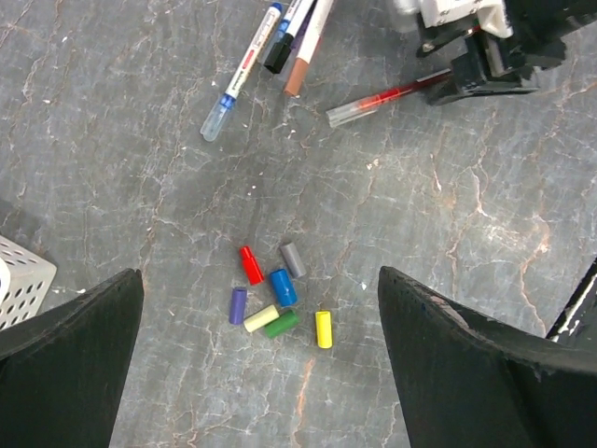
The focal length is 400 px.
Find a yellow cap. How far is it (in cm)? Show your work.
Position in the image: (325, 315)
Opposite edges: (323, 311), (325, 348)
Size in the image = √((325 − 323)² + (348 − 311)²) = 37 px
True size ≈ 3.2 cm
Distance from the camera = focal length × true size / size in the image = 400 × 3.2 / 37 = 34.6 cm
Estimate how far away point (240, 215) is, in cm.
36.3
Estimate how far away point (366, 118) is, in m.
0.36
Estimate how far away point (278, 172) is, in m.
0.36
